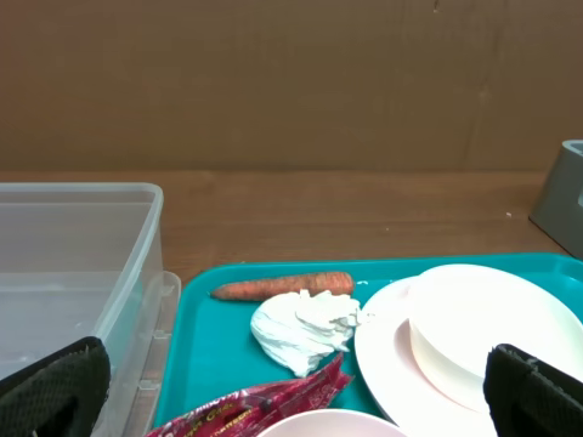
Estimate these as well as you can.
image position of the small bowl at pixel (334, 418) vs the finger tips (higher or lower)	Lower
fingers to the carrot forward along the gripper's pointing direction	21.5 cm
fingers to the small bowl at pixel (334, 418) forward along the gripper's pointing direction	7.3 cm
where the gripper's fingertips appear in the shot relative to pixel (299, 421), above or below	Above
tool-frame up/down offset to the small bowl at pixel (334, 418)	11.7 cm down
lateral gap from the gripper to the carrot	4.0 cm left
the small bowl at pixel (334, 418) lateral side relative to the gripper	Right
